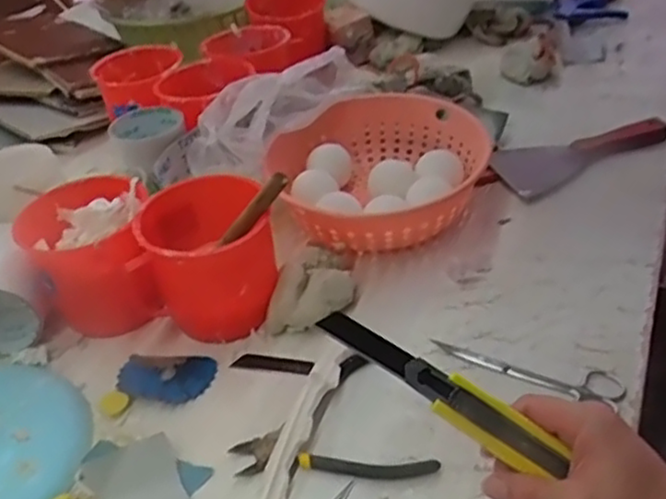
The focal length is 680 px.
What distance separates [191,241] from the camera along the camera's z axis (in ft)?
2.091

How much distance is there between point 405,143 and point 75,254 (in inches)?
16.16

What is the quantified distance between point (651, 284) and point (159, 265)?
16.91 inches

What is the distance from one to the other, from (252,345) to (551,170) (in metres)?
0.397

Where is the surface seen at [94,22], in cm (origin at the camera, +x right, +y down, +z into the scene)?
(-45.1, -42.9, 127.5)

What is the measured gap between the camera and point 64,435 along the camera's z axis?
536 mm

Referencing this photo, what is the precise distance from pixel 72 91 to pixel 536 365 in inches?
29.48

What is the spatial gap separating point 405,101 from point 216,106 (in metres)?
0.218

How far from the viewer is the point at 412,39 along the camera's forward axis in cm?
103.1

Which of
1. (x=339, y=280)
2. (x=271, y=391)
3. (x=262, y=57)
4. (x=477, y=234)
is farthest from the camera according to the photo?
(x=262, y=57)

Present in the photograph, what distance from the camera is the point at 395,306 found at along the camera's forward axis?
62.4 cm

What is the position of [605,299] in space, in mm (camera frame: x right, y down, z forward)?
(240, 44, 595)

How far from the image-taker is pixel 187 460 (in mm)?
515

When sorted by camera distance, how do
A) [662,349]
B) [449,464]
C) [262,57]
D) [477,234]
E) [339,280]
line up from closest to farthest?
[449,464] < [339,280] < [477,234] < [262,57] < [662,349]

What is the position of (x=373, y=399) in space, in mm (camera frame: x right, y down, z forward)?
(32, 119, 538)

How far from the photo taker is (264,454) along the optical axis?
0.502 m

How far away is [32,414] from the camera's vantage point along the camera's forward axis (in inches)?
21.50

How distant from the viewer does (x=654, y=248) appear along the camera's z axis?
2.088ft

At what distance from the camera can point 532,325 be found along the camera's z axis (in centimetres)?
58.3

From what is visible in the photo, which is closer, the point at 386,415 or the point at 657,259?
the point at 386,415

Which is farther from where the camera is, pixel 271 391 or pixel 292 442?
pixel 271 391

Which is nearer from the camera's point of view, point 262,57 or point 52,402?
point 52,402

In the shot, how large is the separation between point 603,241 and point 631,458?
289 mm
